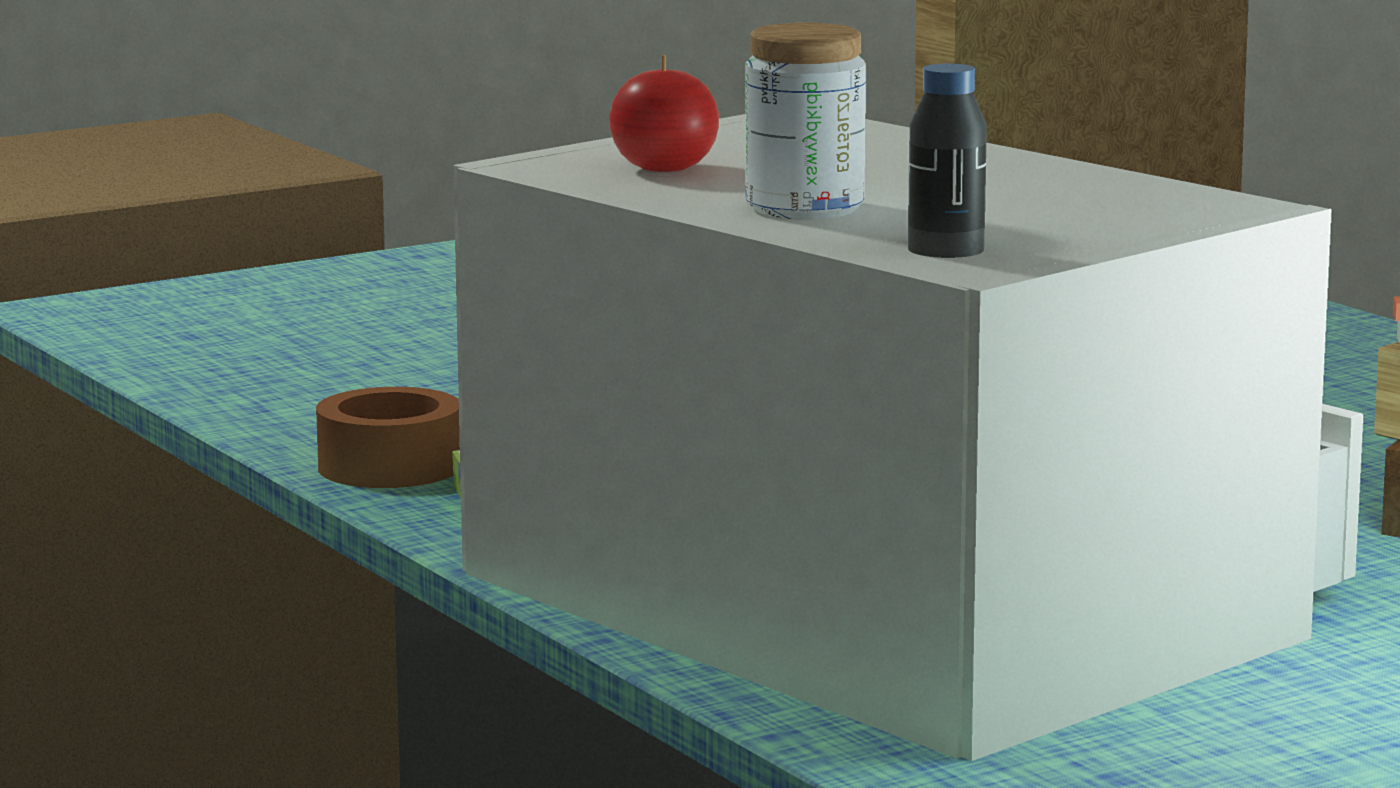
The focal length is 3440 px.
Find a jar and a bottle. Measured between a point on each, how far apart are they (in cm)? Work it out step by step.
Jar: at (805, 121), depth ≈ 208.7 cm
Bottle: at (947, 166), depth ≈ 199.4 cm
Gap in the image plane ≈ 8.6 cm
Depth gap = 208.7 − 199.4 = 9.3 cm
Distance = √(gap in the image plane² + depth gap²) = √(8.6² + 9.3²) = 12.7 cm
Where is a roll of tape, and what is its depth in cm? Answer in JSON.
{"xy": [387, 436], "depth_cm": 252.1}
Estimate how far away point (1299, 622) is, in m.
2.193
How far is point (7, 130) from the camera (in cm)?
657.2
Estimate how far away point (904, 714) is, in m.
2.033
